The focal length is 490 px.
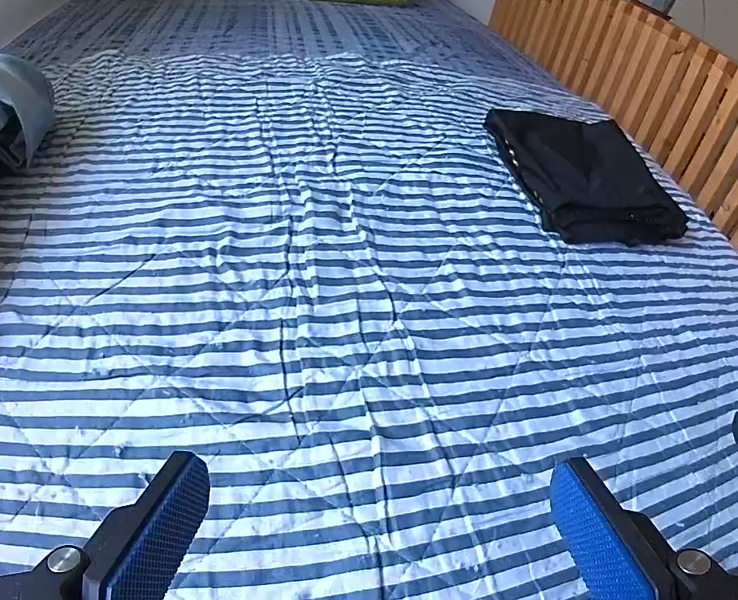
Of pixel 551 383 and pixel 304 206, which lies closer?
pixel 551 383

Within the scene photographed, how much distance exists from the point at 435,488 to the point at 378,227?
0.280 m

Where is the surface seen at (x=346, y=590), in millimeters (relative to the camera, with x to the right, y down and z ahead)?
(-14, 174, 253)

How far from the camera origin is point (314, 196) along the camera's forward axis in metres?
0.519

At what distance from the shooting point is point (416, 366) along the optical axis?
1.256 feet

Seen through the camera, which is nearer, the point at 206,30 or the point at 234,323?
the point at 234,323

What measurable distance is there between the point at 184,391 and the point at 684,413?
0.447 meters

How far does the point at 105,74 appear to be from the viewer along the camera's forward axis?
0.695 metres

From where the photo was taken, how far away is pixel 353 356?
1.245ft

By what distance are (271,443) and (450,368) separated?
15.7 centimetres

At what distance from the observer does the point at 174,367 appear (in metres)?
0.342

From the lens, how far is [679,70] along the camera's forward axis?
30.44 inches

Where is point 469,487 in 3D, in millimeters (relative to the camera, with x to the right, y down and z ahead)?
(70, 131, 316)

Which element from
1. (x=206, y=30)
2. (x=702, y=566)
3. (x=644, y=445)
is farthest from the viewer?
(x=206, y=30)

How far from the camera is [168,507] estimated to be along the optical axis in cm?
9.4

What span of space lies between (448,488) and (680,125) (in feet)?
2.972

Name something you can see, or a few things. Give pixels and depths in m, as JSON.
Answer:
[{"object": "bed", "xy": [345, 352], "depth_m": 0.381}]

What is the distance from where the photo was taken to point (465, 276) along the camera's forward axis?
47.1 centimetres
